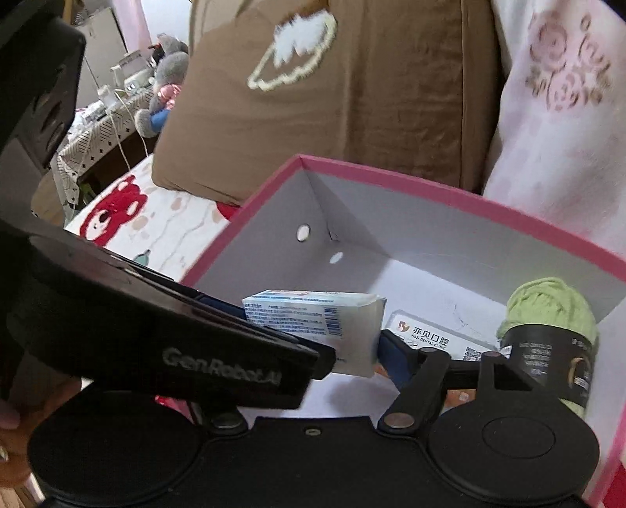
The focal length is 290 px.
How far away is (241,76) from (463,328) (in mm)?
384

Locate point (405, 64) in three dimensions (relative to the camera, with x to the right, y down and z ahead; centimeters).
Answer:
(7.0, -15.4, 17.0)

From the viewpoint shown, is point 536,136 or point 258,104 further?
point 258,104

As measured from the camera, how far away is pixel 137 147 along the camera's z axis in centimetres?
98.8

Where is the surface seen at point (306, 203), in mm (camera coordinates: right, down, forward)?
(-5, -61, 262)

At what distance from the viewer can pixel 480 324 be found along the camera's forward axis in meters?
0.211

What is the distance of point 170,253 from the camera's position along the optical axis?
40.1 cm

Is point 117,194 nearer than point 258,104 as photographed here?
No

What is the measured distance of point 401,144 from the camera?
0.203 metres

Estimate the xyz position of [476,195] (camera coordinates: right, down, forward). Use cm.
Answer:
(10.0, -4.6, 15.4)

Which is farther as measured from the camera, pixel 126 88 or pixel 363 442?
pixel 126 88

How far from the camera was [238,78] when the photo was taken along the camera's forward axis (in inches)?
12.41

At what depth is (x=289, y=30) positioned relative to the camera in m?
0.232

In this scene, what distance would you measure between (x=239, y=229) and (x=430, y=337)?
0.160m

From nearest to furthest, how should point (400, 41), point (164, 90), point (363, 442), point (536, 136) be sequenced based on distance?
point (363, 442) → point (536, 136) → point (400, 41) → point (164, 90)

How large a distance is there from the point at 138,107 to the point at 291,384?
1.296 m

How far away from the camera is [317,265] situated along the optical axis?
11.71 inches

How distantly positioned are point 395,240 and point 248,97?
0.789 ft

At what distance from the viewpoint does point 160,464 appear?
0.130 feet

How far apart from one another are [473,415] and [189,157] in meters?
0.482

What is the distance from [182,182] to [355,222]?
0.345 m

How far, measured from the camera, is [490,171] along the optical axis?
203mm

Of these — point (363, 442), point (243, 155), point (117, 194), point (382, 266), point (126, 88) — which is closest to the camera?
point (363, 442)
